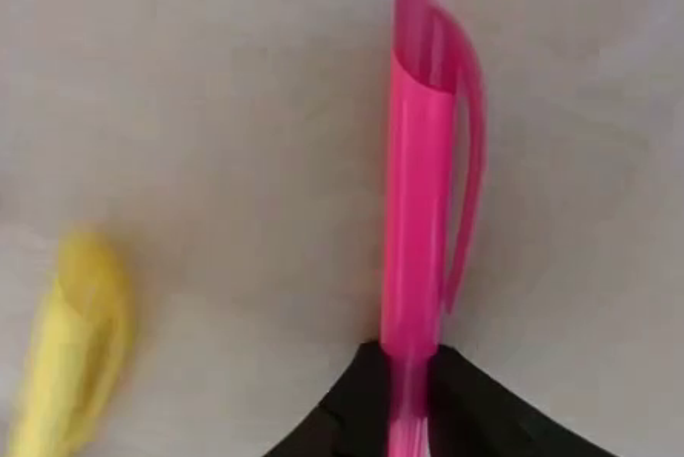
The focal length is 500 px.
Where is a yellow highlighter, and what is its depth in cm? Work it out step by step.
Location: (69, 360)
Edges: (30, 350), (121, 371)
Size in pixels = √((121 - 30)² + (371 - 350)²) = 93 px
Real size ≈ 2.0 cm
Depth = focal length × real size / size in pixels = 500 × 2.0 / 93 = 10.8 cm
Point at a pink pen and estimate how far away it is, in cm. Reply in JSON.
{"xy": [423, 200], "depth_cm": 9.1}
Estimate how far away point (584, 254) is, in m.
0.10
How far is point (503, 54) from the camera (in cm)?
8.7
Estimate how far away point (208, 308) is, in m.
0.10
